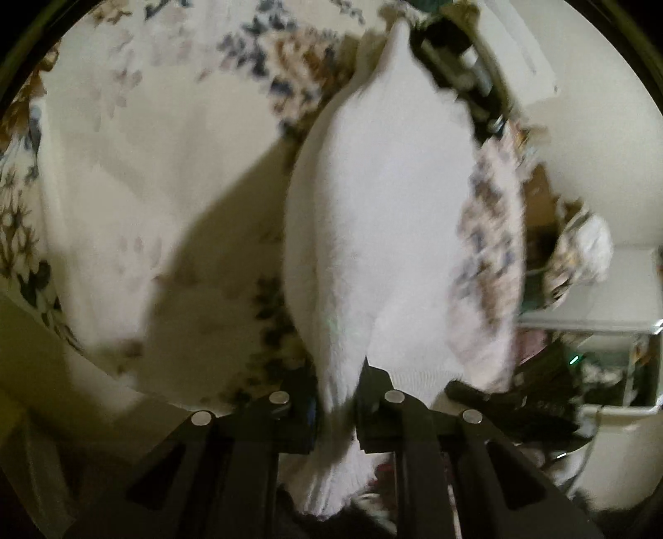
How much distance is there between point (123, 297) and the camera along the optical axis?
127mm

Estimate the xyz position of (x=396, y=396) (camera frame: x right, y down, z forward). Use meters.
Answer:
(0.022, 0.039, 0.077)

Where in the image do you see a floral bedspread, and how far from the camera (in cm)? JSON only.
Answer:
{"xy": [136, 145], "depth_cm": 11.4}

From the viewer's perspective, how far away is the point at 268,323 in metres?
0.175

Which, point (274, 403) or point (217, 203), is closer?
point (274, 403)

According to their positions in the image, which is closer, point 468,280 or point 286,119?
point 286,119

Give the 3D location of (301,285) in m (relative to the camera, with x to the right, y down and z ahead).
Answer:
(-0.014, 0.002, 0.120)

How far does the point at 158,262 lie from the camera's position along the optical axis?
139 mm

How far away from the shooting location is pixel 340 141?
0.126 metres

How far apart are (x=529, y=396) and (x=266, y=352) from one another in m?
0.217

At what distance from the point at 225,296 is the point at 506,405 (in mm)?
257

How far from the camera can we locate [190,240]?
0.484 feet

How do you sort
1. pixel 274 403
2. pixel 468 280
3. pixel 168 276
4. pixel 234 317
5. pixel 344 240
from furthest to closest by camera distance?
pixel 468 280, pixel 234 317, pixel 168 276, pixel 344 240, pixel 274 403

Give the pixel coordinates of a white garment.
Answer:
[385,215]

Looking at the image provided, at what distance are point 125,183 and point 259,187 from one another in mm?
100

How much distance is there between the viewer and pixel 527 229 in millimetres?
1612

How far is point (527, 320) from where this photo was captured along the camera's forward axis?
1.738 m

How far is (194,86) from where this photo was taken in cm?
12.1

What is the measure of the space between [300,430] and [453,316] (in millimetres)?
286
